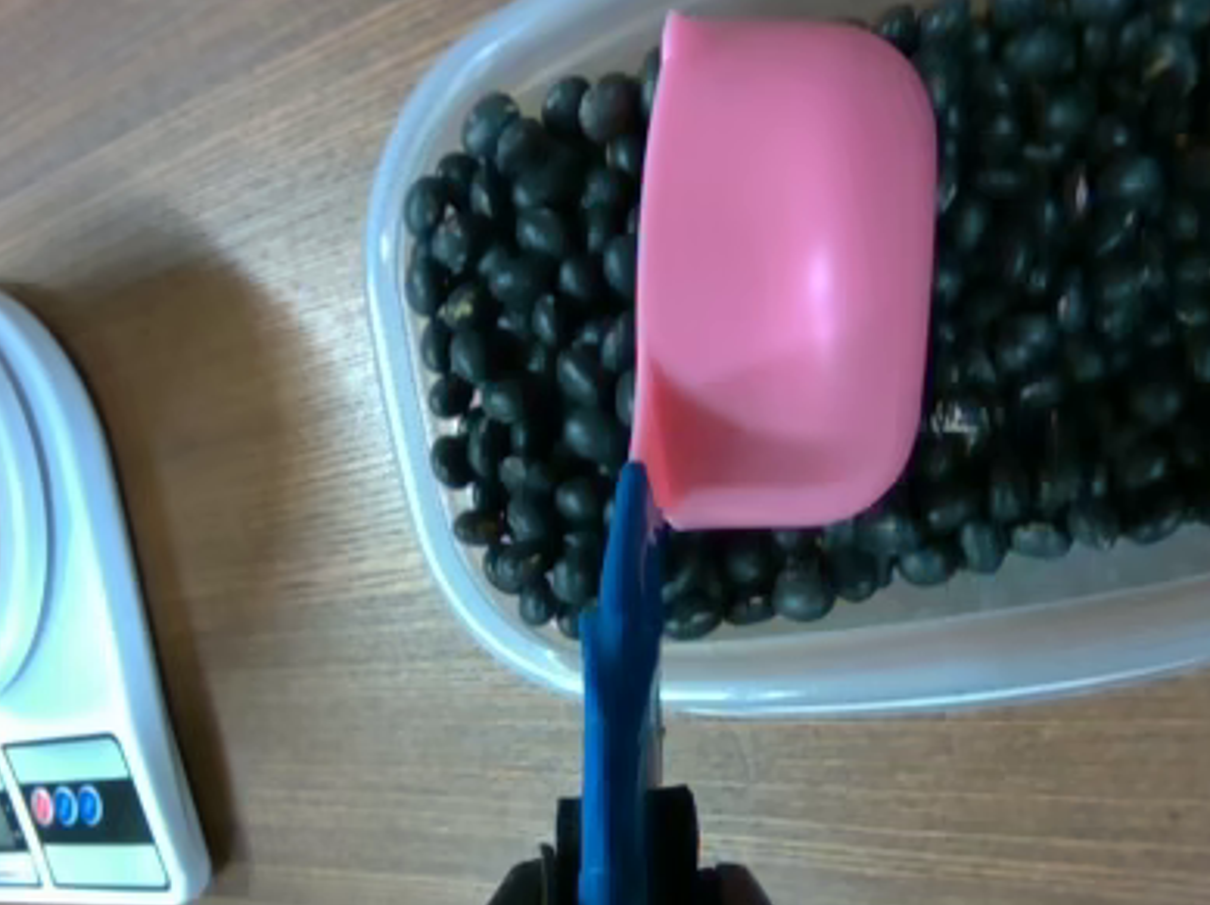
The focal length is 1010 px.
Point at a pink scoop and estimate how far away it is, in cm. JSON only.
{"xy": [788, 197], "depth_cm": 12.7}
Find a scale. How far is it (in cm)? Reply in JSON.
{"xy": [35, 763], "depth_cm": 33.8}
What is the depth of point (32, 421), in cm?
30.9
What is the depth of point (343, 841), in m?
0.306
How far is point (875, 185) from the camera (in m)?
0.128
